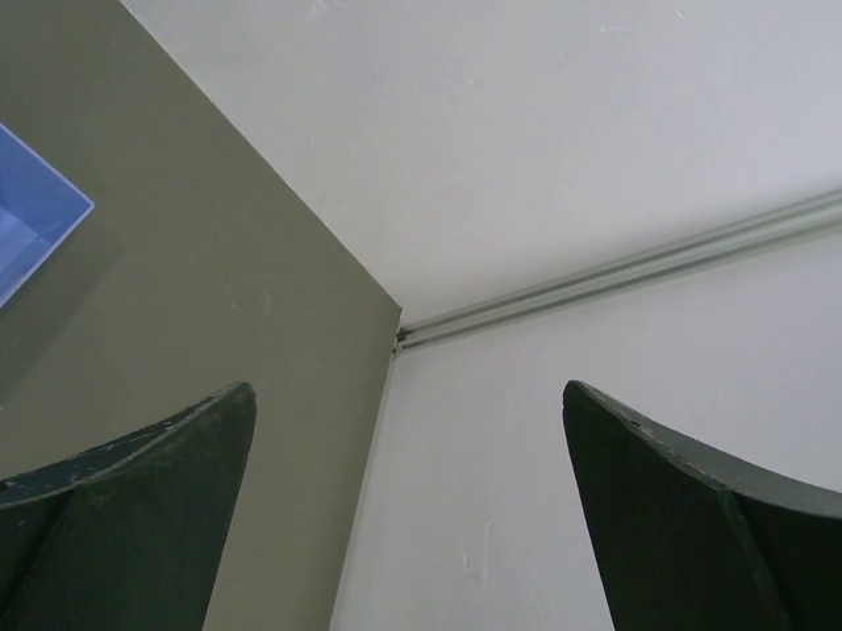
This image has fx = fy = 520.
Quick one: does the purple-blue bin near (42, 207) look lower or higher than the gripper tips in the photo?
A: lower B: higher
B
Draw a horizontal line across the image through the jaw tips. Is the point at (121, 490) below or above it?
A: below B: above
A
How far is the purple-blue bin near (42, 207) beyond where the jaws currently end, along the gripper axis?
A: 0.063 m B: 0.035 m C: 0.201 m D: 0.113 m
C
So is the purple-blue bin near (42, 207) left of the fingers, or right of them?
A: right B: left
B
